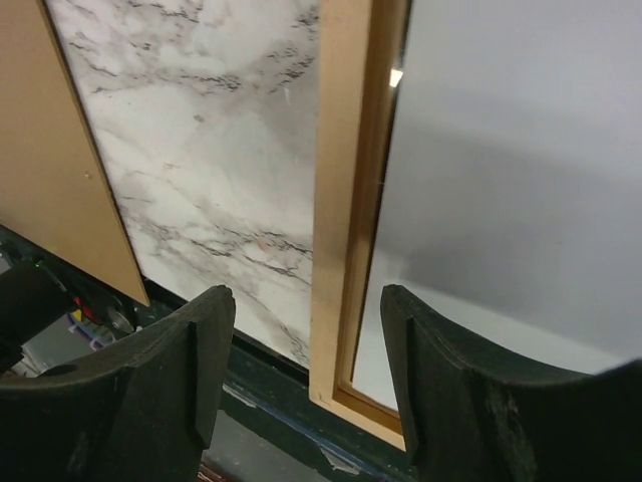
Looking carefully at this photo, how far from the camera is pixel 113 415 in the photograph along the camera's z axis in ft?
0.20

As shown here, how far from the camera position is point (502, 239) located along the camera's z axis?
0.448ft

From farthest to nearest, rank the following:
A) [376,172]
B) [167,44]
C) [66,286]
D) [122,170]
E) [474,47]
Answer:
[66,286]
[122,170]
[167,44]
[376,172]
[474,47]

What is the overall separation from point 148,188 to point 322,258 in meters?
0.13

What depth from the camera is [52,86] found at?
0.688 feet

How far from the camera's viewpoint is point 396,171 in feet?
0.47

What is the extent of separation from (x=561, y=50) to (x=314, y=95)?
7.6 cm

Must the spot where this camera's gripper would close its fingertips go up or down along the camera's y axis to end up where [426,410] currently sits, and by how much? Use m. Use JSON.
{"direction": "down", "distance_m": 0.017}

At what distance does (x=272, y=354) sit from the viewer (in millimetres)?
275

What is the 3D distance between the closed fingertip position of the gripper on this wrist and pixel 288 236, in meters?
0.05

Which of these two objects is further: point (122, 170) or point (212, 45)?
point (122, 170)

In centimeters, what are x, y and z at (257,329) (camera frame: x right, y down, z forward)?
(-4.4, 5.7, 25.9)

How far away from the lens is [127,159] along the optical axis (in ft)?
0.72

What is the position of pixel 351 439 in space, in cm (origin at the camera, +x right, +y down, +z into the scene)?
(2.0, 14.3, 28.6)

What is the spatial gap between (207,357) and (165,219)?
0.15 m

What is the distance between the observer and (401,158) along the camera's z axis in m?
0.14

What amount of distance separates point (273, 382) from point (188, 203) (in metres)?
0.15

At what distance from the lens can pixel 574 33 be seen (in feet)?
0.32

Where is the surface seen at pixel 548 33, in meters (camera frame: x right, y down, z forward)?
(0.057, -0.053, 0.099)

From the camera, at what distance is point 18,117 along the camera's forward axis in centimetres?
24.8

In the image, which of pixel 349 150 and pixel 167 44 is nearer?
pixel 349 150

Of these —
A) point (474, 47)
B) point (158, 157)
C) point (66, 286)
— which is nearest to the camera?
point (474, 47)

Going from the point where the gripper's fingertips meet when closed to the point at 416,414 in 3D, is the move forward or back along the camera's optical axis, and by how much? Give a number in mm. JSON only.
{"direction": "back", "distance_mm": 54}

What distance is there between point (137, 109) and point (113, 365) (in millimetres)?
156

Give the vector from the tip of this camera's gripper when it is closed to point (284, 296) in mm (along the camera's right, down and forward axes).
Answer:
(-16, 10, 73)

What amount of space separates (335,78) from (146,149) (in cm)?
13.5

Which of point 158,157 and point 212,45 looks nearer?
point 212,45
